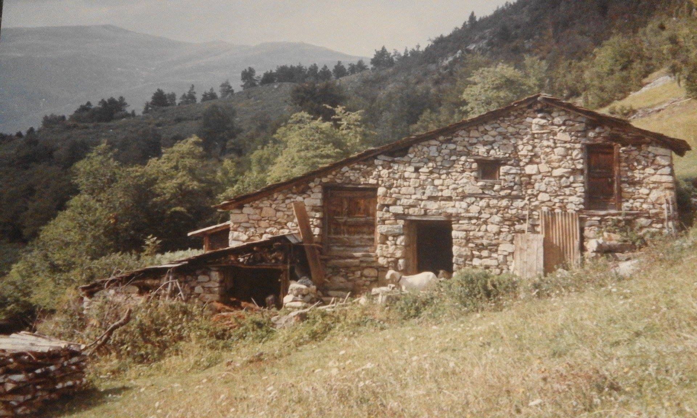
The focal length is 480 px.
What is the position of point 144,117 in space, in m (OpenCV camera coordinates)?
(-23.77, -10.71, 56.31)

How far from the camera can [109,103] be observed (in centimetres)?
5934

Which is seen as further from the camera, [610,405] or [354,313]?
[354,313]

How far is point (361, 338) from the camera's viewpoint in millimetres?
9039

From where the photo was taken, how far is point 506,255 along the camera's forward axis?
42.8 feet

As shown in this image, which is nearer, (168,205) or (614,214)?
(614,214)

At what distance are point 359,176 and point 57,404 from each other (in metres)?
8.76

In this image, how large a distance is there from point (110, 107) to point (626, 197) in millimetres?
59701

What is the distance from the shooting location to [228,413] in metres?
5.96

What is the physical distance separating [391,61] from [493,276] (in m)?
61.7

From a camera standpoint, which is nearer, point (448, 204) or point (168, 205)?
point (448, 204)

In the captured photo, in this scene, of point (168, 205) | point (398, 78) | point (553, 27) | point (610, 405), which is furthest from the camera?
point (398, 78)

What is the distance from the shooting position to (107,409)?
7559 millimetres

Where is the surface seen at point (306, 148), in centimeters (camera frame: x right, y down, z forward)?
(-194, -284, 2256)

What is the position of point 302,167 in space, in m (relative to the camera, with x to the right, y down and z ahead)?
(-2.06, -1.88, 21.67)

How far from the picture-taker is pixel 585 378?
14.2 feet

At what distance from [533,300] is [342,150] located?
51.7 ft

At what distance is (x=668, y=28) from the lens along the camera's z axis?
2828 centimetres

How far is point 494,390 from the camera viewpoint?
15.2 ft

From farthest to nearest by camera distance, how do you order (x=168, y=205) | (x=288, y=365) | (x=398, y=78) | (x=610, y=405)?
(x=398, y=78), (x=168, y=205), (x=288, y=365), (x=610, y=405)

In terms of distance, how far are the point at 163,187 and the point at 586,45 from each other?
107ft

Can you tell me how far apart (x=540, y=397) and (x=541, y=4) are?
2016 inches

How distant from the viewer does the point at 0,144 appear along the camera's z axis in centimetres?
4819
